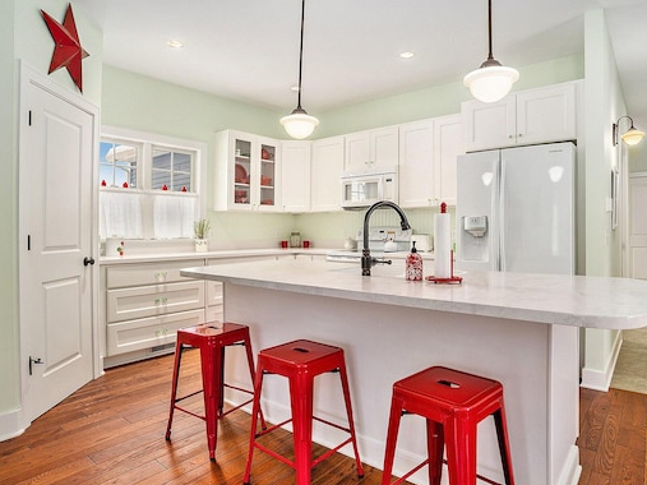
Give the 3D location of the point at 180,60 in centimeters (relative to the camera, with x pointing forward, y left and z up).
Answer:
(408, 130, 166)

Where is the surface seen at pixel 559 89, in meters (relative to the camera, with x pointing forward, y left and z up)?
(3.30, -1.85, 1.19)

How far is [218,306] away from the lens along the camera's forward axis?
14.8 feet

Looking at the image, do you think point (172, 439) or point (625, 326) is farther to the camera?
point (172, 439)

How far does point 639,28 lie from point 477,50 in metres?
1.21

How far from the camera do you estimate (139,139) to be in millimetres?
4443

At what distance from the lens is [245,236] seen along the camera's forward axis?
5.47 meters

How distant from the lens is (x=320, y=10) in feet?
10.2

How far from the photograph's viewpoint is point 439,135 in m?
4.37

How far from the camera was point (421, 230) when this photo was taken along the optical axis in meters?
4.87

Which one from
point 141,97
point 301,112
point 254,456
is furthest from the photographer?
point 141,97

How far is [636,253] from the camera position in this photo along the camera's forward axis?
7088 millimetres

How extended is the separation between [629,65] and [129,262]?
4871 mm

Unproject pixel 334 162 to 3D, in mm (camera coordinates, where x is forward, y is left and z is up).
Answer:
(5318, -147, 970)

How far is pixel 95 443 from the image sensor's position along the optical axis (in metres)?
2.44

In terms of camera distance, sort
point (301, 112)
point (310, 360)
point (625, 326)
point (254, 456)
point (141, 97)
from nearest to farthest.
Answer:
1. point (625, 326)
2. point (310, 360)
3. point (254, 456)
4. point (301, 112)
5. point (141, 97)

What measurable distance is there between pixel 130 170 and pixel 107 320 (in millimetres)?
1582

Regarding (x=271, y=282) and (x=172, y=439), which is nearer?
(x=271, y=282)

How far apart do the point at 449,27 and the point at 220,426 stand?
3201mm

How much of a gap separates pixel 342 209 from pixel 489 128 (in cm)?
210

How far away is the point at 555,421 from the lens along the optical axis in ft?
5.33

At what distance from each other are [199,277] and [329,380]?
0.88 m

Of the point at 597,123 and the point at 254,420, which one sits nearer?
the point at 254,420
